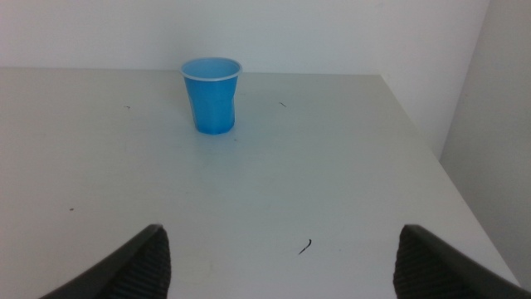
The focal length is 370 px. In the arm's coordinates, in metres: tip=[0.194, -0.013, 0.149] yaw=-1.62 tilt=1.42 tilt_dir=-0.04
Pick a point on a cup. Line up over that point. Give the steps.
Cup: pixel (216, 98)
Where the gripper would land: below the image
Error right in the image ≈ -0.063 m
Error up in the image ≈ 0.311 m
Image right, in the arm's axes = (cos(yaw), sin(yaw)) = (cos(-1.62), sin(-1.62)) = (-0.049, -0.999)
Image up, in the arm's axes = (-sin(yaw), cos(yaw)) = (0.999, -0.049)
Move = error right · image right + error up · image up = -0.063 · (-0.049, -0.999) + 0.311 · (0.999, -0.049) = (0.314, 0.048) m
Goal = tip + move = (0.194, -0.013) + (0.314, 0.048) = (0.508, 0.035) m
Length of the move = √(0.314² + 0.048²) = 0.318 m
Lined up already (within 0.02 m)? 0.318 ≥ 0.02, so no
